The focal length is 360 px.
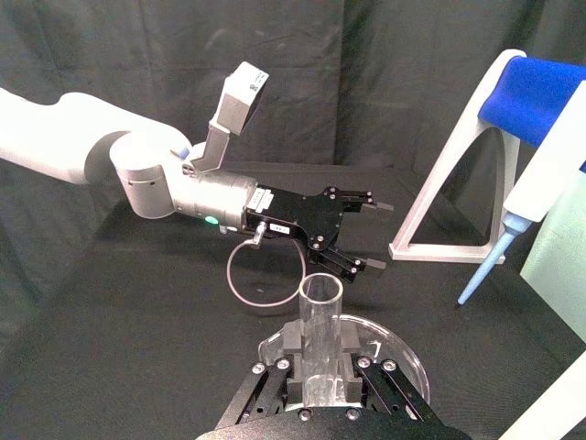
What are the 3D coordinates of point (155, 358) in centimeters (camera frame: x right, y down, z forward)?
(-13.2, 13.3, 34.5)

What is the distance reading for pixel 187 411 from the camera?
0.302m

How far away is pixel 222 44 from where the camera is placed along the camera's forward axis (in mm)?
686

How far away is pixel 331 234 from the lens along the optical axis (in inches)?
14.08

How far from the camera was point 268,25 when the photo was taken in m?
0.666

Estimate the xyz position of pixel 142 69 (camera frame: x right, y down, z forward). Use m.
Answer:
(-0.300, -0.303, 0.716)

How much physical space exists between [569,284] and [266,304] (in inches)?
28.51

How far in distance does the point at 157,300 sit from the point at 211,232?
152 millimetres

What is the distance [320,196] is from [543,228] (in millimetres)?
683

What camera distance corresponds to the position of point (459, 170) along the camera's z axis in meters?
0.830

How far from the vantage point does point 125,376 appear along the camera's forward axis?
32.7 centimetres

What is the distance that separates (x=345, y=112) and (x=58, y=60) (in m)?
0.594

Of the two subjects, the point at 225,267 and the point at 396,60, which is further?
the point at 396,60

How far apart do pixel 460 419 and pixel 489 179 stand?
665mm

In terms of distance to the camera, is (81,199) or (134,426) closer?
(134,426)

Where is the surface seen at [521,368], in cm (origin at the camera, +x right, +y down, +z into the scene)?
(23.3, 15.1, 36.3)

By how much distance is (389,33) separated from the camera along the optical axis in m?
0.691

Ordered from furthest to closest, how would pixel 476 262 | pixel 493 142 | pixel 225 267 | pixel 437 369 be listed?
pixel 493 142
pixel 476 262
pixel 225 267
pixel 437 369

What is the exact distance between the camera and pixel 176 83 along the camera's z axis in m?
0.726

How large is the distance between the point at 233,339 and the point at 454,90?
0.662 metres

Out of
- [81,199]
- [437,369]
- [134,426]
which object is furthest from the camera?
[81,199]

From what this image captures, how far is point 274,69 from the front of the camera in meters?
0.705

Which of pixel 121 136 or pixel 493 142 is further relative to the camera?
pixel 493 142
